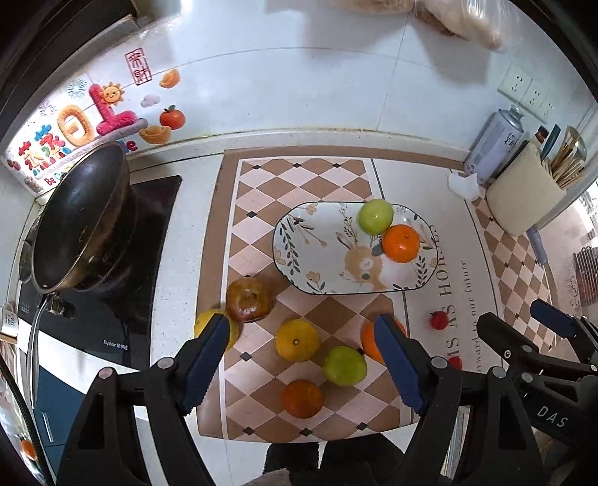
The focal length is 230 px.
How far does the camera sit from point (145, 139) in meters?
0.404

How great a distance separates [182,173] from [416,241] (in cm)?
49.8

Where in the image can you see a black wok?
(79, 221)

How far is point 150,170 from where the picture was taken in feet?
1.525

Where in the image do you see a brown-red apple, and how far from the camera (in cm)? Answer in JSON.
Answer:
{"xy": [249, 299], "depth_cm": 28.9}

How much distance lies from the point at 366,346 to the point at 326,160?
0.376 metres

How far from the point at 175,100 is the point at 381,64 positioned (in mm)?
405

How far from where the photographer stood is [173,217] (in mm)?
406

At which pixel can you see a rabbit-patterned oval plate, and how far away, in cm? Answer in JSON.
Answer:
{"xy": [318, 239], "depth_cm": 37.9}

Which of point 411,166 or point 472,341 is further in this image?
point 411,166

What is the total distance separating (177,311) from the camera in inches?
13.15

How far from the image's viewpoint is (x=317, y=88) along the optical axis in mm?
353

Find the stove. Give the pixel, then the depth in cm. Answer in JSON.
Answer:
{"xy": [150, 209], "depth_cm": 41.0}

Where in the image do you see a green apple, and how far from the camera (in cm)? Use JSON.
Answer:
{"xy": [376, 216], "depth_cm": 34.0}

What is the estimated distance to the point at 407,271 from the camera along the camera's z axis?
1.164 feet

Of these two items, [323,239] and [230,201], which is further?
[230,201]

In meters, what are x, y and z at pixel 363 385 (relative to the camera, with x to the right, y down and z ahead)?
(0.093, 0.197, 0.294)

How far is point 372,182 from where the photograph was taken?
1.455 feet

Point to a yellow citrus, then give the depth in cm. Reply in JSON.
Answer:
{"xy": [297, 340], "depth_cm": 26.9}

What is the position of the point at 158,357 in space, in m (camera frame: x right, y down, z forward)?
(-0.238, 0.172, 0.300)

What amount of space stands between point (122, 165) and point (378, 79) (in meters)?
0.477

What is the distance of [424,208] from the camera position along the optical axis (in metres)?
0.422

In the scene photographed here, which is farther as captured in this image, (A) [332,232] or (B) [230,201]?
(B) [230,201]
